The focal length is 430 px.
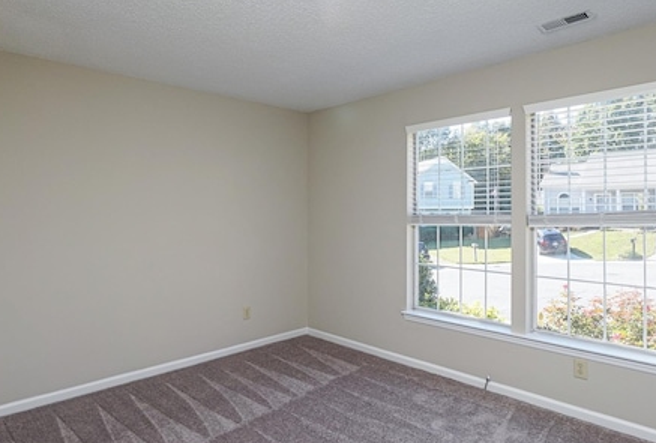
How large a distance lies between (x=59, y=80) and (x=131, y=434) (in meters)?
2.48

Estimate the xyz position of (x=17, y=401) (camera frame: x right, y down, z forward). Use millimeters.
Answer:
(-2069, 1205, 3121)

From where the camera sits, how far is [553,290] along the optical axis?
2919 mm

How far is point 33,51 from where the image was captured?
3060 millimetres

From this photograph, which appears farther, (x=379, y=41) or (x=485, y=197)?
(x=485, y=197)

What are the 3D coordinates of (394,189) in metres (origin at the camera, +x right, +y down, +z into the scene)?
(0.61, -0.29, 3.87)

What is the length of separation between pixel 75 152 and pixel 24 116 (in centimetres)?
37

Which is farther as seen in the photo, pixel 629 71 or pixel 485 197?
pixel 485 197

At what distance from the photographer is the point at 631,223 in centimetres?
249

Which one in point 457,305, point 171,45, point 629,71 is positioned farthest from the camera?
point 457,305

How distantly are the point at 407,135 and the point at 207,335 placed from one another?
2.55 meters

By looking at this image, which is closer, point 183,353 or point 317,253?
point 183,353

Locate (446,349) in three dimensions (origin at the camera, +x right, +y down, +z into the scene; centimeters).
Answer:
(97, 103, 345)

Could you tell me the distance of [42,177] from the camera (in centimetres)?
322

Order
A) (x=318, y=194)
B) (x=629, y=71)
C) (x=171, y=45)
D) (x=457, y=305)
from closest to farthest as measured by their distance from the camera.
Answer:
(x=629, y=71), (x=171, y=45), (x=457, y=305), (x=318, y=194)

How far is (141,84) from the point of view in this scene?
366cm

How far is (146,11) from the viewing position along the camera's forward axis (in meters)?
2.41

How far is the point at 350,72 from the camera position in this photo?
3.34m

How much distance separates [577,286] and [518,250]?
17.4 inches

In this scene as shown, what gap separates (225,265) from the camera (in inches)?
165

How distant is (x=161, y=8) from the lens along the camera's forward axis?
2368 mm

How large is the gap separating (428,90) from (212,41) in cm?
177

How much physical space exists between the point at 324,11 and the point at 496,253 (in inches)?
82.8
